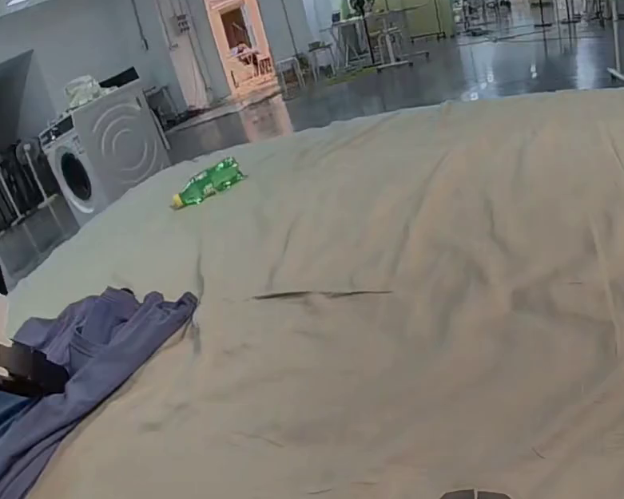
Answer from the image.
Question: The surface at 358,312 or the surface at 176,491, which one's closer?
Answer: surface at 176,491

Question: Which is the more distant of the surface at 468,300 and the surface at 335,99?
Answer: surface at 335,99

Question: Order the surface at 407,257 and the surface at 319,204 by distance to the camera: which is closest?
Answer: surface at 407,257

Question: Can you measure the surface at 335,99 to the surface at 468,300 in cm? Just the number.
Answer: 466.3

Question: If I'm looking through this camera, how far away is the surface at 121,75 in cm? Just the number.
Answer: 715.9

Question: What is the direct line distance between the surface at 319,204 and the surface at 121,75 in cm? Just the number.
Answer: 782.6

